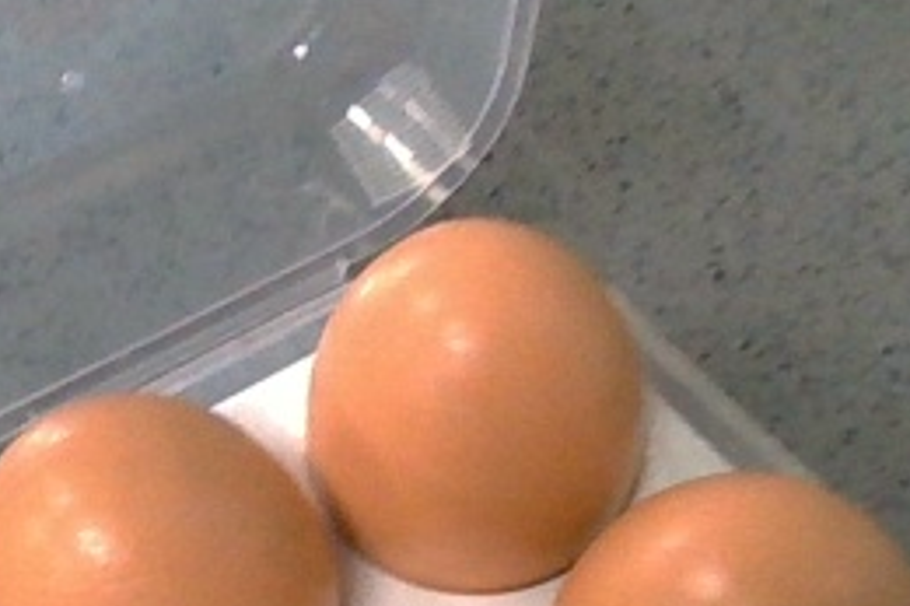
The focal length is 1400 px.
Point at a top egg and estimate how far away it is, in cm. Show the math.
Location: (474, 401)
Opposite edges: (476, 222), (476, 590)
Size in pixels = 590 − 222 = 368 px
True size ≈ 4.4 cm
Depth = focal length × true size / size in pixels = 1400 × 4.4 / 368 = 16.7 cm
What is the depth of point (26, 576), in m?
0.141
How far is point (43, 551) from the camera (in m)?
0.141
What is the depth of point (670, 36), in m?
0.292
